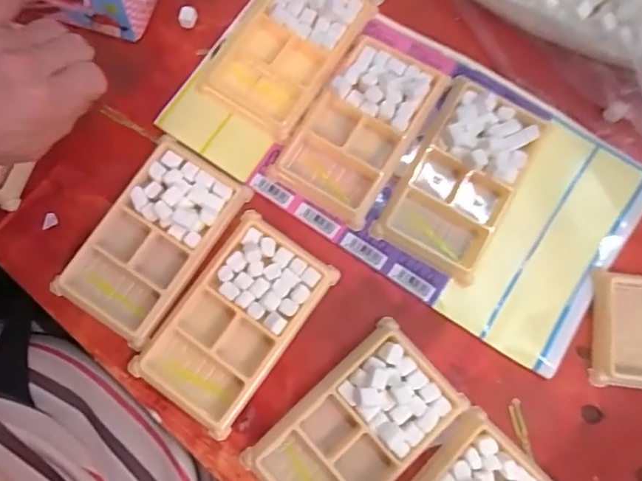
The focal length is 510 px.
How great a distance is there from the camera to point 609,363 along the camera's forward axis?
36.1 centimetres

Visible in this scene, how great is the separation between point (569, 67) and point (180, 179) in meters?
0.312

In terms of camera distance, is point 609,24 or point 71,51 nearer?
point 71,51

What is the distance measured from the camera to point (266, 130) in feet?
1.254

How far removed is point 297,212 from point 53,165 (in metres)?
0.187

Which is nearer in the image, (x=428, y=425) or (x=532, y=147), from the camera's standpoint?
(x=428, y=425)

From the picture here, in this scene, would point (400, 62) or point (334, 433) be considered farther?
point (400, 62)

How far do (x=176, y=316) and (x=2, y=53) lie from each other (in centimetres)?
19.4

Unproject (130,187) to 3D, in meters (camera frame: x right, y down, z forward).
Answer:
(-0.138, -0.038, 0.358)

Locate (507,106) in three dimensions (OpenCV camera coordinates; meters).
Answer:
(0.135, -0.098, 0.382)

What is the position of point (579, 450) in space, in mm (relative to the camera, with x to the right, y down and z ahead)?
(174, 142, 358)

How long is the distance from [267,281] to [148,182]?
0.371 ft

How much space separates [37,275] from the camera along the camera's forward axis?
35.2cm

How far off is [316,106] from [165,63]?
12.3 centimetres

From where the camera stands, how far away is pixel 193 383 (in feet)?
1.120

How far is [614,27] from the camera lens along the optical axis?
1.174 feet

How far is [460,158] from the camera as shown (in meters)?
0.375

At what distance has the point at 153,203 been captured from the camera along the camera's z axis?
13.98 inches

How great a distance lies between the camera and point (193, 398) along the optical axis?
34.0 cm

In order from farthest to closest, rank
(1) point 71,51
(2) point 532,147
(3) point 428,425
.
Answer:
(2) point 532,147
(3) point 428,425
(1) point 71,51

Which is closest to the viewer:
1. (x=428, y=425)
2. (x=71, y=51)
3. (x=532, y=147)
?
(x=71, y=51)

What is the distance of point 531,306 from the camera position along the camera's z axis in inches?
14.64

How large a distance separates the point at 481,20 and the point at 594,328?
252 mm
